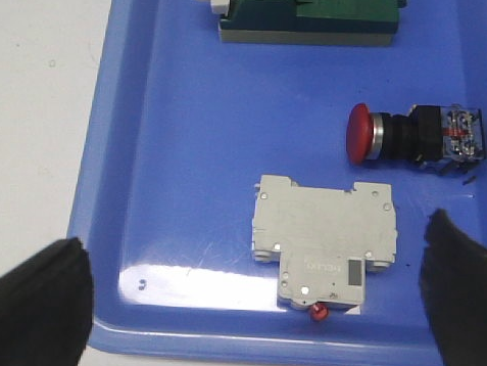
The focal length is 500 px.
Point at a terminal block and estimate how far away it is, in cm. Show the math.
Location: (326, 238)
Edges: (252, 239), (395, 250)
Size in the image = sqrt((395 - 252)**2 + (250 - 239)**2) = 143 px
Actual size ~ 7.6 cm
Depth = focal length * actual size / size in the image = 500 * 7.6 / 143 = 26.6 cm
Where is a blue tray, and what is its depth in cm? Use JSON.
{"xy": [185, 104], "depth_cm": 33.8}
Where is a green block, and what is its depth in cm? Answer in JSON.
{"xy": [306, 0], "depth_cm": 33.0}
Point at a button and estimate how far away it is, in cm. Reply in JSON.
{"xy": [418, 133], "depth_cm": 29.7}
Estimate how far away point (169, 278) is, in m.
0.29
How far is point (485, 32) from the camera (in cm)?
33.1
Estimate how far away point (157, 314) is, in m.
0.28
